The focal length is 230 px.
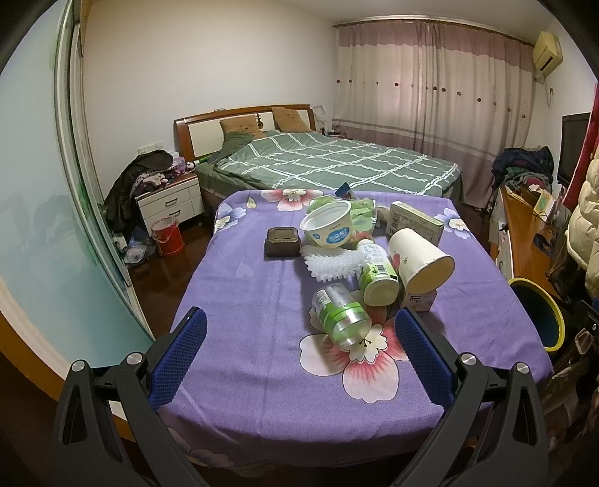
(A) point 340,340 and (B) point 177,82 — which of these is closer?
(A) point 340,340

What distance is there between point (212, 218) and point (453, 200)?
2.068m

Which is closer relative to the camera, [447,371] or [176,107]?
[447,371]

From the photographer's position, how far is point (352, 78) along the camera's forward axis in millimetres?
2758

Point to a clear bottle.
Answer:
[341, 317]

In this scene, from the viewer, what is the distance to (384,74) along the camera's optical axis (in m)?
2.422

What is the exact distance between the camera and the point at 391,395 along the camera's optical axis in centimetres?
20.2

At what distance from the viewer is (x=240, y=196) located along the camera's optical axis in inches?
24.68

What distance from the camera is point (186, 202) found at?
1.821 m

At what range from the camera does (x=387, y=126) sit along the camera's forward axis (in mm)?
2807

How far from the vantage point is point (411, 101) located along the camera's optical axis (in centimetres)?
239.0

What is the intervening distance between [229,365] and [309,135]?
270.0 centimetres

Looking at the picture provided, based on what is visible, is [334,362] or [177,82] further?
[177,82]

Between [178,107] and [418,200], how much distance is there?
2.261 metres

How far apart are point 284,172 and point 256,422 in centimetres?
139.7

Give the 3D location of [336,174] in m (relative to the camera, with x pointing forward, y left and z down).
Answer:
(1.386, -0.243, -0.452)

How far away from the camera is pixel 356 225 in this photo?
0.407 m

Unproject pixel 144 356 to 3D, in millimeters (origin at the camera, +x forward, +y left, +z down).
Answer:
(63, 56, 40)
